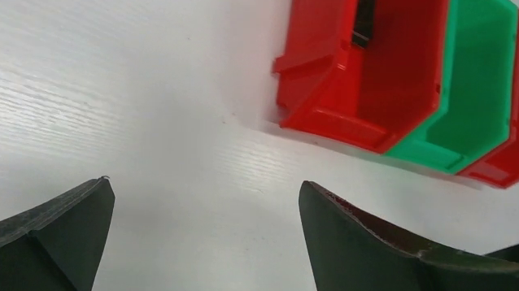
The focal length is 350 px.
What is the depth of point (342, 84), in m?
0.346
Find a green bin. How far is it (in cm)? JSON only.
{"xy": [465, 130], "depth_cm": 37.3}
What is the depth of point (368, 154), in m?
0.363
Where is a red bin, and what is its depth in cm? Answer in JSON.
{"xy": [358, 89], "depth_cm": 35.7}
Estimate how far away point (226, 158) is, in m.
0.283
